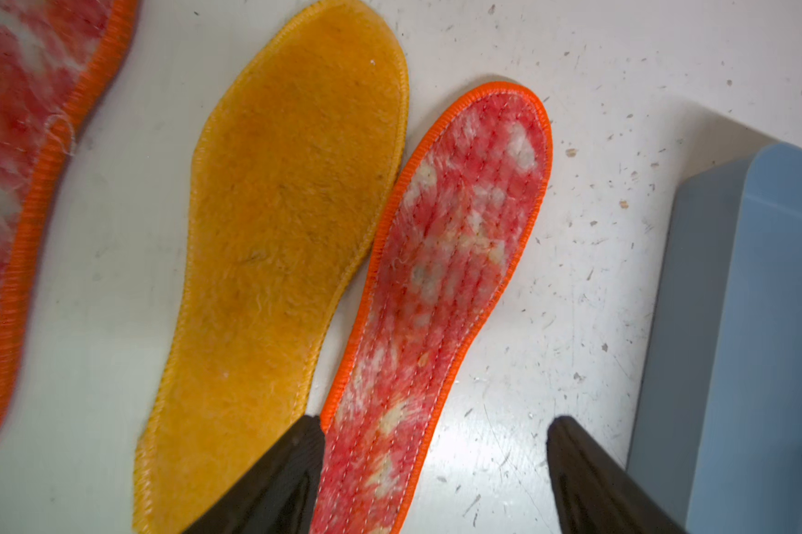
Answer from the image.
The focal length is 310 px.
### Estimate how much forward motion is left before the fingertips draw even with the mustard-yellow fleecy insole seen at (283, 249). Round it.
approx. 6 centimetres

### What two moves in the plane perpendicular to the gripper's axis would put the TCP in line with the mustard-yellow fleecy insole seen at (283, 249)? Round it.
left by 7 centimetres and up by 3 centimetres

